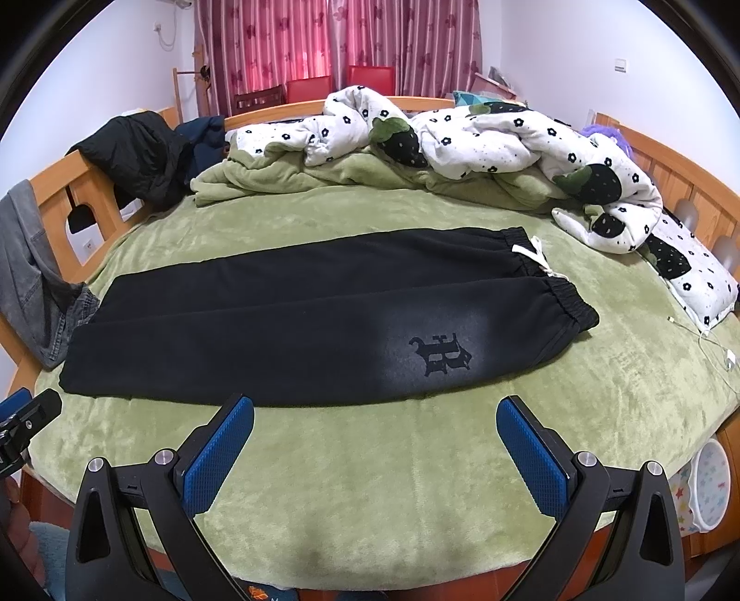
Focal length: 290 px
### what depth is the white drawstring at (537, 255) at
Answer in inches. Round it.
Its depth is about 17 inches.

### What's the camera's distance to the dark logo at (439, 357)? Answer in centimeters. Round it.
The dark logo at (439, 357) sits about 33 centimeters away.

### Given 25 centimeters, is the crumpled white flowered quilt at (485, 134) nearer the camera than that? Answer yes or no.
no

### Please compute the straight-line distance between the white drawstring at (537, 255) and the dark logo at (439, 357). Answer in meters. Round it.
~0.28 meters

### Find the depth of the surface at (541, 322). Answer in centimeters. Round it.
About 36 centimeters from the camera.

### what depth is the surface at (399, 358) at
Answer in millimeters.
That's 331 millimeters.

